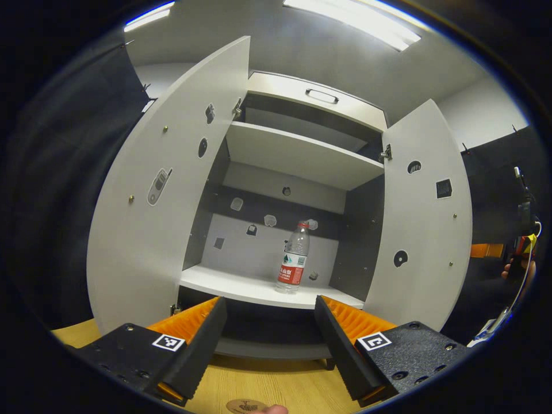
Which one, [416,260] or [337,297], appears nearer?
[416,260]

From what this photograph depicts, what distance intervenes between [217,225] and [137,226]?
461mm

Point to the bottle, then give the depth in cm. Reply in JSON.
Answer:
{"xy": [293, 259], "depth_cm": 44.7}

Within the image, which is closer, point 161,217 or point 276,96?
point 161,217

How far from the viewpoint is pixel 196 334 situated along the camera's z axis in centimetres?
7.6

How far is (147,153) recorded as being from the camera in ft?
0.497

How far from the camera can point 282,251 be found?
0.642 metres

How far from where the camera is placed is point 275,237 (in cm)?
64.6

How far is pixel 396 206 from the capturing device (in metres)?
0.397

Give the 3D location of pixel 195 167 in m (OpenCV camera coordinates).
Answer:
(-0.144, -0.082, 0.300)

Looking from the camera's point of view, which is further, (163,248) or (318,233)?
(318,233)

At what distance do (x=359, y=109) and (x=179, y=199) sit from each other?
2.108 ft

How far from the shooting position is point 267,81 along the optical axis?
1.597 feet

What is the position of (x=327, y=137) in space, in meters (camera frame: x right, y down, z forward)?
(0.205, -0.312, 0.664)

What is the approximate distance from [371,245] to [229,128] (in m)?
0.550

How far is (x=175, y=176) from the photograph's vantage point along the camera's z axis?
23.4 cm

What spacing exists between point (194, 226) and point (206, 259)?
0.221m

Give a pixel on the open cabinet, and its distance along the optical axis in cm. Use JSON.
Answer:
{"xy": [302, 152], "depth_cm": 52.6}

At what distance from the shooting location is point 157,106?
0.453ft
